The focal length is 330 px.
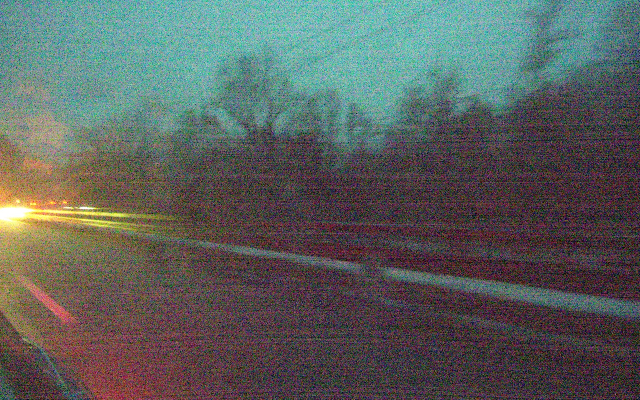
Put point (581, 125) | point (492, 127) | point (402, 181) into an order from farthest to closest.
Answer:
point (492, 127)
point (581, 125)
point (402, 181)

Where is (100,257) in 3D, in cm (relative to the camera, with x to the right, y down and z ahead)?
(-630, 167, 978)

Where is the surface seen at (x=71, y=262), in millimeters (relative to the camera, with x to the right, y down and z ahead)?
(-6513, 1651, 8904)

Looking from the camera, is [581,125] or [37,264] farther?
[581,125]

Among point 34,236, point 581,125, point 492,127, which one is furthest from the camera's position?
point 492,127

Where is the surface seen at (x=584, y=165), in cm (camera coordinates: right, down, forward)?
(1991, -241, 2459)

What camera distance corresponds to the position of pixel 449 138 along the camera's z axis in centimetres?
3518

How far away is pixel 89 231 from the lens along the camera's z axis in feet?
60.7

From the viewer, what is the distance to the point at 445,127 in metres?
32.8

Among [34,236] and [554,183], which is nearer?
[34,236]

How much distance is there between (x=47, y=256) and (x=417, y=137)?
3773 centimetres

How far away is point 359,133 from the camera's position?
168 feet

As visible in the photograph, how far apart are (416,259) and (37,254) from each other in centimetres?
1634

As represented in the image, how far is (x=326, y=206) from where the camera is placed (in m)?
46.5

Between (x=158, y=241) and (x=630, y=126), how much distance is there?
3205 centimetres

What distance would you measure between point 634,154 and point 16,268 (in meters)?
33.5

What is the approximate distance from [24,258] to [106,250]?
6.84 feet

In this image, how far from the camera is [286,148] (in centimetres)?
4222

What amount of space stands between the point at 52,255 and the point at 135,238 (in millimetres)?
3986

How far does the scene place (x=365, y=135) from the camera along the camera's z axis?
5002cm

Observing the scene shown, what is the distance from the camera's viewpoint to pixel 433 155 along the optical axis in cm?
3547

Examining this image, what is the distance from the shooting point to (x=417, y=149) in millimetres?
40345
